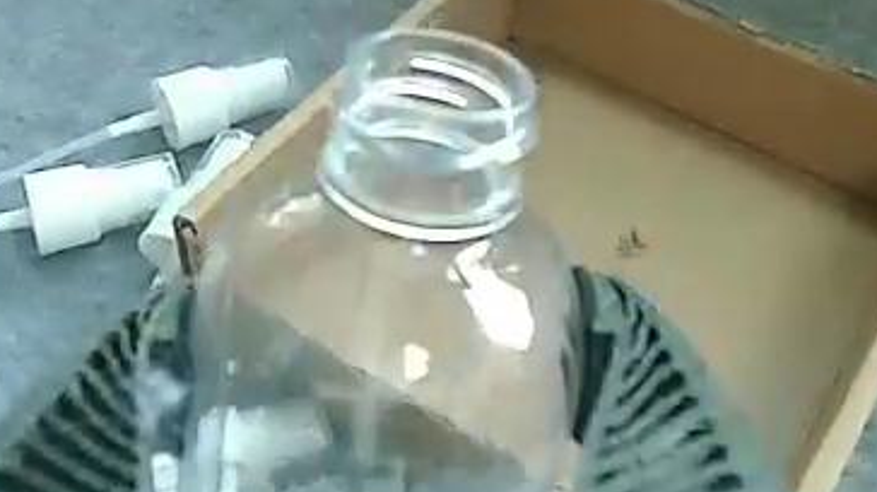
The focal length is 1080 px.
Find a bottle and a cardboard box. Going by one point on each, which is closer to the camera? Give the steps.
Bottle: at (381, 314), depth ≈ 10.7 cm
Cardboard box: at (772, 191), depth ≈ 32.5 cm
Comparison: 10.7 < 32.5
Answer: bottle
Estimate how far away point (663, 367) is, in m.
0.10
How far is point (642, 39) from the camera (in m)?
0.34
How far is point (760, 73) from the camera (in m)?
0.32
